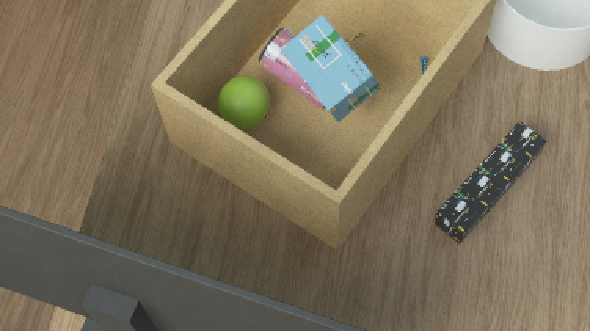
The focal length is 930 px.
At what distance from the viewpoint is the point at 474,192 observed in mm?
1295

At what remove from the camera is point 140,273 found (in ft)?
2.94

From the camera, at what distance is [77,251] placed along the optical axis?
2.975 feet

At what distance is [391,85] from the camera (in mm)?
1417

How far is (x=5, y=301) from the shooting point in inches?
85.04

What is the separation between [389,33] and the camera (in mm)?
1456

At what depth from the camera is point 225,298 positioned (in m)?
0.87

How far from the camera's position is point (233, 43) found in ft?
4.45

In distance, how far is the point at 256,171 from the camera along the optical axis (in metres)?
1.25
